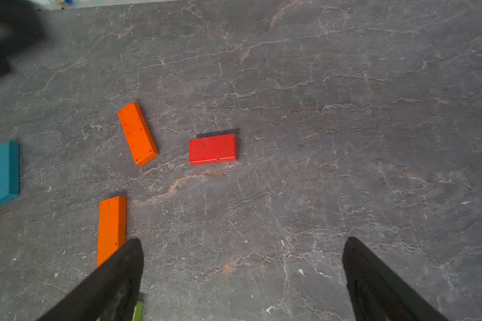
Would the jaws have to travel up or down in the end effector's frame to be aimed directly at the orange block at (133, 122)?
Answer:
It's down in the gripper's frame.
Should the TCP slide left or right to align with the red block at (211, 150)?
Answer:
Should be left.
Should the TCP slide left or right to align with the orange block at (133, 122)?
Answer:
Should be left.
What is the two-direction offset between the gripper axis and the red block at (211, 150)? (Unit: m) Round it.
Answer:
It's 0.04 metres to the left and 0.06 metres down.
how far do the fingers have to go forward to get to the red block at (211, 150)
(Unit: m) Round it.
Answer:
0.18 metres or so.
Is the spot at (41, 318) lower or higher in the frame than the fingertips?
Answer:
The spot at (41, 318) is lower in the frame.
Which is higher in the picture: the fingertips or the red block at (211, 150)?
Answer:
The red block at (211, 150) is higher in the picture.
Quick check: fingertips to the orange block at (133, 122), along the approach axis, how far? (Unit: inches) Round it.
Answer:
About 9 inches, forward only.
